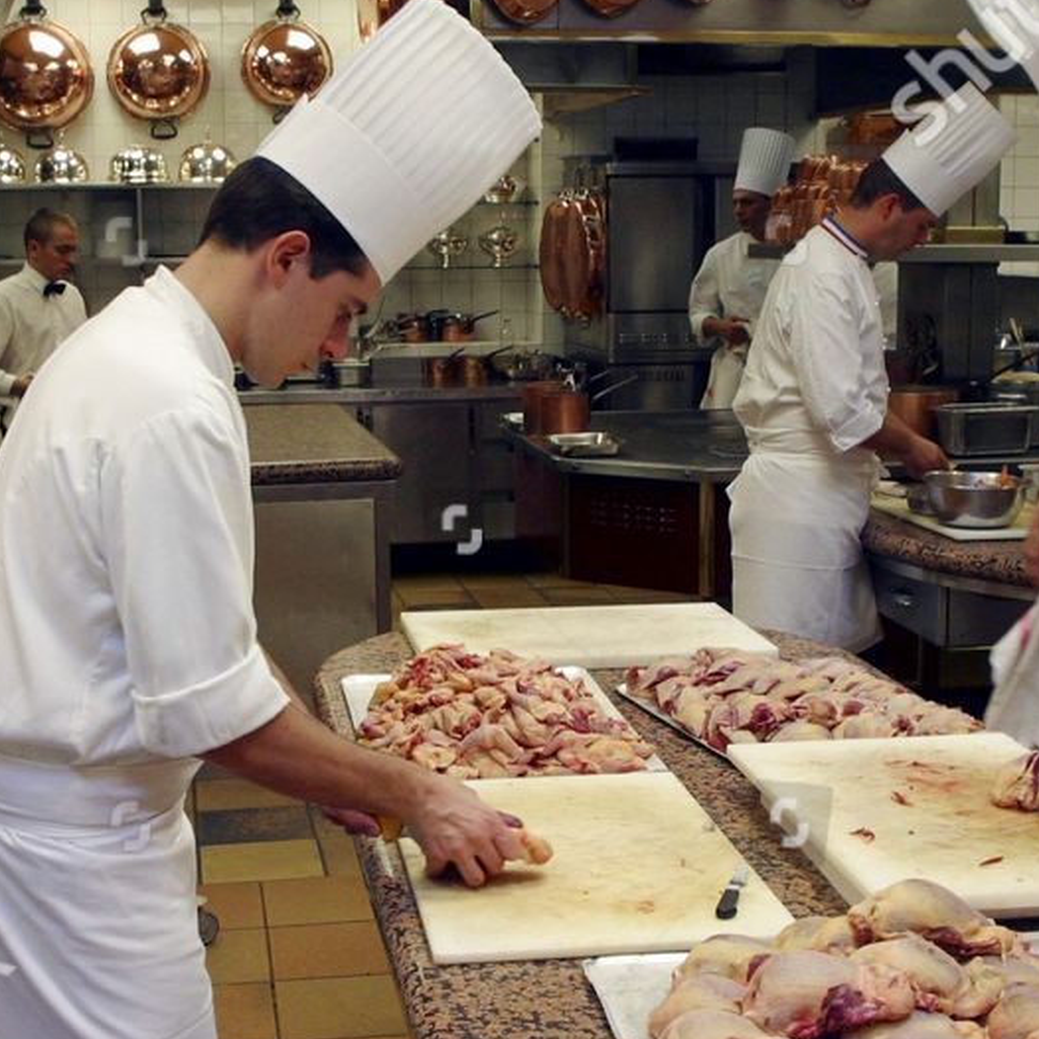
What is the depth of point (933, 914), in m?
1.816
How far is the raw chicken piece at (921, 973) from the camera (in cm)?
168.4
